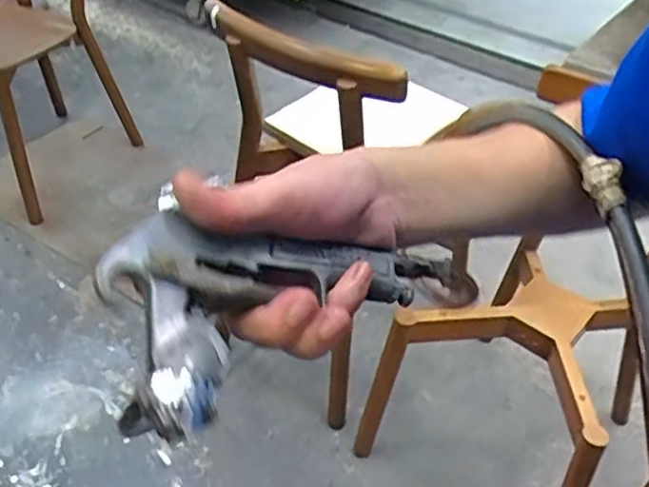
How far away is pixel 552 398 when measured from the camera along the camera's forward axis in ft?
5.775

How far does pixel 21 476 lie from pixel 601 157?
4.883 feet

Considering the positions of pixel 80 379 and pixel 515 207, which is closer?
pixel 515 207

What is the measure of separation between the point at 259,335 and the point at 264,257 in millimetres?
39

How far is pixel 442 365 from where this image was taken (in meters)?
1.817

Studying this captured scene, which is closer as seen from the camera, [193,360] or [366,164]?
[193,360]

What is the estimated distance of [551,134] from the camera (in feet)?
1.439

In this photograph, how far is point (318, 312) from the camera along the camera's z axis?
0.313 meters

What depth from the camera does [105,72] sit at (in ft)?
8.887

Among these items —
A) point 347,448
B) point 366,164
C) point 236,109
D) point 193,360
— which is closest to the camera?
point 193,360

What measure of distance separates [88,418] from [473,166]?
1410mm

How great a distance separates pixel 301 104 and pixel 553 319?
681mm

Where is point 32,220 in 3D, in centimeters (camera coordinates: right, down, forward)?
(-91.6, -7.3, 214.3)

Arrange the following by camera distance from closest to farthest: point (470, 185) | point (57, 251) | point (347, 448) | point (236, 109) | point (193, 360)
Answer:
point (193, 360) → point (470, 185) → point (347, 448) → point (57, 251) → point (236, 109)

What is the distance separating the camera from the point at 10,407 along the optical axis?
5.429ft

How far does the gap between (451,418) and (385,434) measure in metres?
0.187

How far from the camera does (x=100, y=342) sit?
1.772 metres

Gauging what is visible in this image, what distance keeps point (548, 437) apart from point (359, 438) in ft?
1.501

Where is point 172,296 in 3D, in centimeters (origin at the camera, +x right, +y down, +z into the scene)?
(-6.4, 2.2, 28.8)

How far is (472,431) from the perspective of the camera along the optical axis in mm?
1642

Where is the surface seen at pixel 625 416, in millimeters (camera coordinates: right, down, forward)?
(734, 421, 1664)

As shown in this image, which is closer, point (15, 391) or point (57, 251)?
point (15, 391)

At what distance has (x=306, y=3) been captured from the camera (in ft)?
9.139
